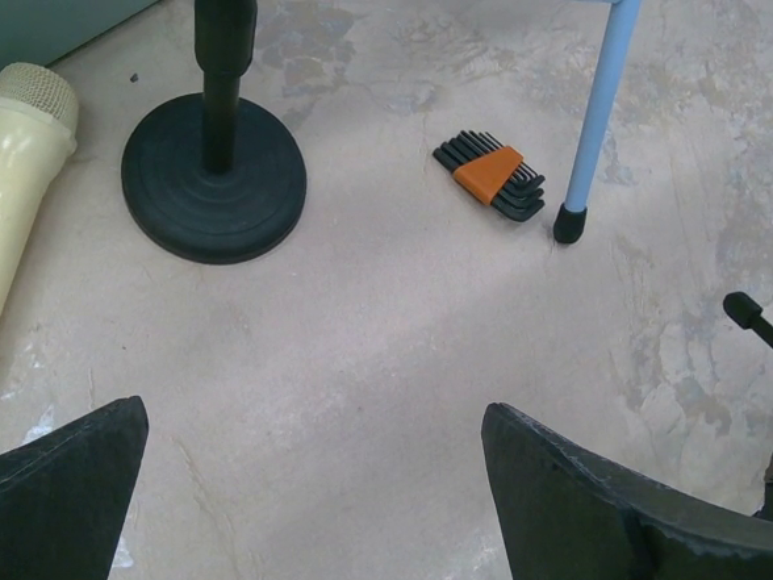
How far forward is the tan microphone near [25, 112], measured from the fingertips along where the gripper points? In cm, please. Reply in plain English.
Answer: Around 18.9 cm forward.
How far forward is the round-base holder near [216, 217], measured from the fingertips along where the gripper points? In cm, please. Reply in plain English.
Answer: About 17.9 cm along the axis.
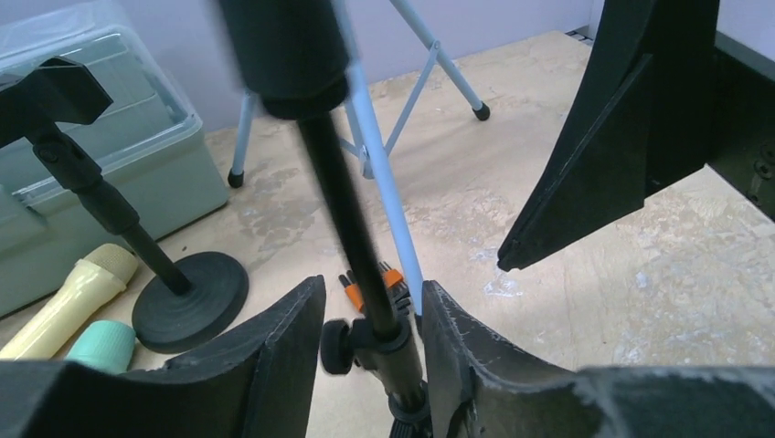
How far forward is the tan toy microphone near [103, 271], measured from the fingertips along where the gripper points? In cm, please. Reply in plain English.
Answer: Around 13.9 cm forward.
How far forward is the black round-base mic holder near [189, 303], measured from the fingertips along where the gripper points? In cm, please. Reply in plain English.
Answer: About 10.4 cm along the axis.
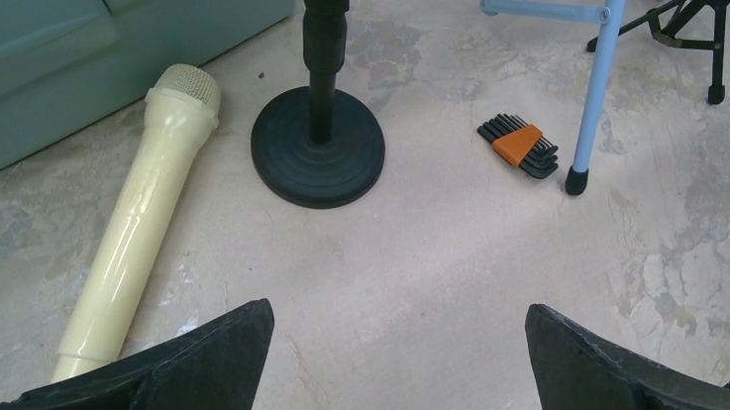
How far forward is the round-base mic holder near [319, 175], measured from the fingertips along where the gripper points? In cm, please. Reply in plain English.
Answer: Around 18.3 cm forward.
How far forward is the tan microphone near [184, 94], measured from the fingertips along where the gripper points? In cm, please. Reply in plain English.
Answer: About 19.8 cm along the axis.
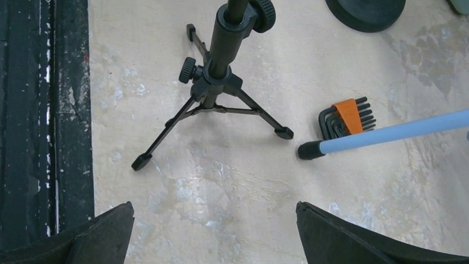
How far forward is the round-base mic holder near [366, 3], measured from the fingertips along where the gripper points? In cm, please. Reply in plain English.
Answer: Around 28.9 cm forward.
